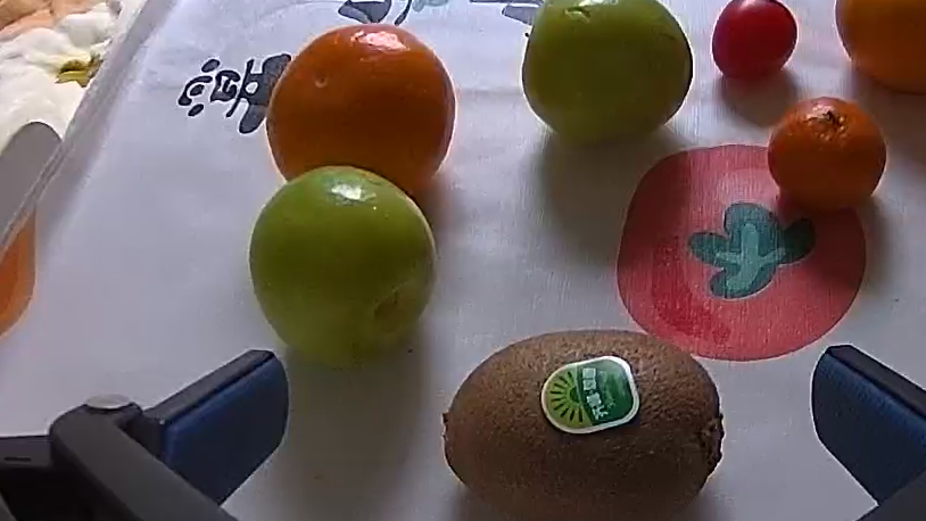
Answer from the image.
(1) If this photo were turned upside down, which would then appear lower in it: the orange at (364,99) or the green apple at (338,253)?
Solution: the orange
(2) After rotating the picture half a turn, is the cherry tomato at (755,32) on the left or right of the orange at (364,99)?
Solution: left
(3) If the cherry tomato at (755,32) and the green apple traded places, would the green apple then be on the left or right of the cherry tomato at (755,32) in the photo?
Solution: right
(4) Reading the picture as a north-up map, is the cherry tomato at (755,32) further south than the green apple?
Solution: no
